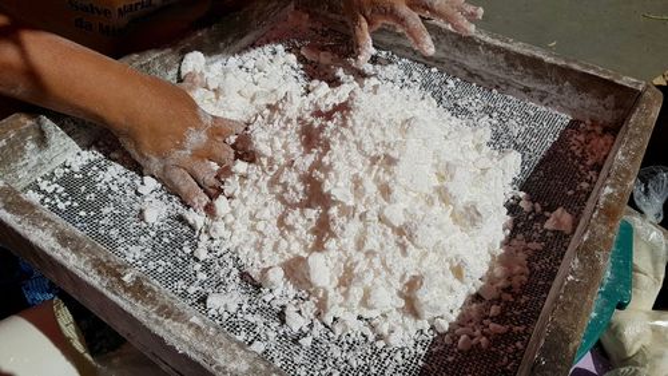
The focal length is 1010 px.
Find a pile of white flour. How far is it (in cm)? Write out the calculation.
Position in the image: (356, 194)
Edges: (185, 63), (478, 285)
Apparent size = sqrt((478 - 185)**2 + (285 - 63)**2) = 368 px
Real size ~ 38.4 cm
Distance from the camera = focal length * real size / apparent size = 1010 * 38.4 / 368 = 105.4 cm
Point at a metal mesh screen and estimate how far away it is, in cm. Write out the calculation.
Position in the image: (255, 317)
Edges: (35, 197), (580, 213)
Apparent size = sqrt((580 - 35)**2 + (213 - 197)**2) = 545 px
Real size ~ 57.5 cm
Distance from the camera = focal length * real size / apparent size = 1010 * 57.5 / 545 = 106.6 cm
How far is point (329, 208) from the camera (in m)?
1.04
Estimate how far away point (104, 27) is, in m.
1.30
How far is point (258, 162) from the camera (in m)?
1.10
